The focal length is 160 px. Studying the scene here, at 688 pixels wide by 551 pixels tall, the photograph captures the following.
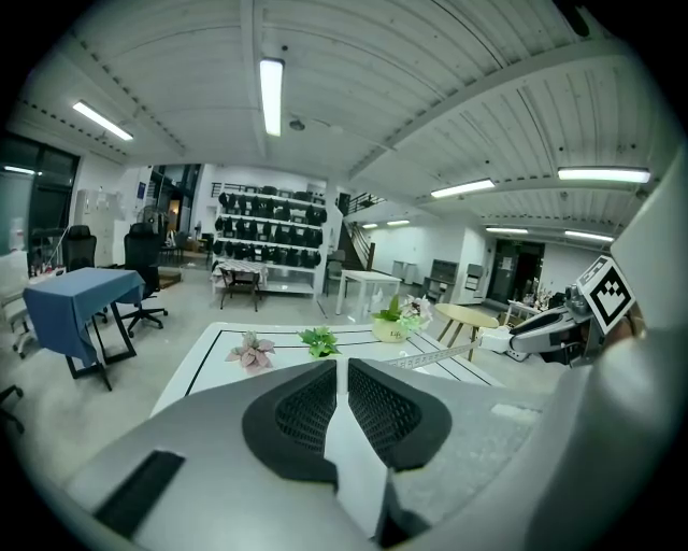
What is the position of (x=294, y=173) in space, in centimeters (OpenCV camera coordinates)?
(-108.8, -235.3, 321.3)

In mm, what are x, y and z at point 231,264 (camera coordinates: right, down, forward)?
(-1708, -215, 2221)

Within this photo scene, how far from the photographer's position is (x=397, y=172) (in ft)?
9.79

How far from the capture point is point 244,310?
2.24 meters

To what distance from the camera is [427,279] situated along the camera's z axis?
4680 millimetres

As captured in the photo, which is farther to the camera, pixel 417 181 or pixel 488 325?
pixel 417 181

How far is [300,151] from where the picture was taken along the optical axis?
8.704 feet

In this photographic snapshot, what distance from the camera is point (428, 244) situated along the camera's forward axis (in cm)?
486.0

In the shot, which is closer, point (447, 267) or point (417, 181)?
point (417, 181)

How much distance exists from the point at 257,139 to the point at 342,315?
10.822 ft

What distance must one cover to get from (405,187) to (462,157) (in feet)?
5.91

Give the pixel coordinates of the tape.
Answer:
[441,354]

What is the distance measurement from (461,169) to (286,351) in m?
3.58

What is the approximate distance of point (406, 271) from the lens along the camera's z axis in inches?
210.20

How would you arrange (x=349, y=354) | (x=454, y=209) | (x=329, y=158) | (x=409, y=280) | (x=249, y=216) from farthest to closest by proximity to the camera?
1. (x=409, y=280)
2. (x=454, y=209)
3. (x=329, y=158)
4. (x=249, y=216)
5. (x=349, y=354)

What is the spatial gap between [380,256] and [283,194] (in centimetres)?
461.0

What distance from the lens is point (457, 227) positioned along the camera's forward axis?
13.288ft

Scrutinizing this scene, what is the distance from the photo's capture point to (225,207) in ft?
7.69
